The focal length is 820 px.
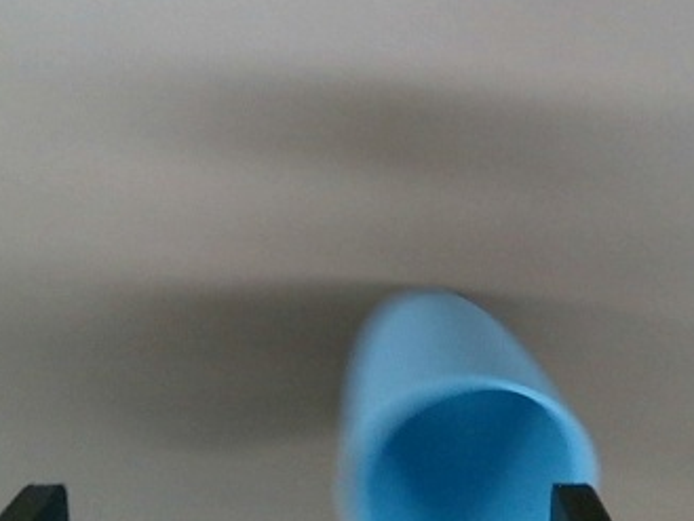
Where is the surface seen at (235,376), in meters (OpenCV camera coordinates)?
(-0.050, 0.051, 0.370)

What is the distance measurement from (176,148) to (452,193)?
11.5 centimetres

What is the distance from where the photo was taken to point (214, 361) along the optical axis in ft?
1.203

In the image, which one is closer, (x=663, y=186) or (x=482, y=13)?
(x=482, y=13)

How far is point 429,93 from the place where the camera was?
0.325m

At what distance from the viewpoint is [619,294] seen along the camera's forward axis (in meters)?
0.355

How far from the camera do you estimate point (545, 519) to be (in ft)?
0.932

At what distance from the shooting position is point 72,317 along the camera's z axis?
35.7 centimetres

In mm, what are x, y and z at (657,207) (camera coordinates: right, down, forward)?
(131, -22, 341)

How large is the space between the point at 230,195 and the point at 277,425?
0.111 m

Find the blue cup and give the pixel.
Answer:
[458,469]

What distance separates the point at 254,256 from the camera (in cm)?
34.8

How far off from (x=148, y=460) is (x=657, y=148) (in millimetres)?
264

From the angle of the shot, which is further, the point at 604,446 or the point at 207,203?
the point at 604,446

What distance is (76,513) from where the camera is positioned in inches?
15.55

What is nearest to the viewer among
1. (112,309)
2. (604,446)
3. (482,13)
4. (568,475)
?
(568,475)

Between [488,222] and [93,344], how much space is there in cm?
17.9

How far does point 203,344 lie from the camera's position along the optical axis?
1.193 ft
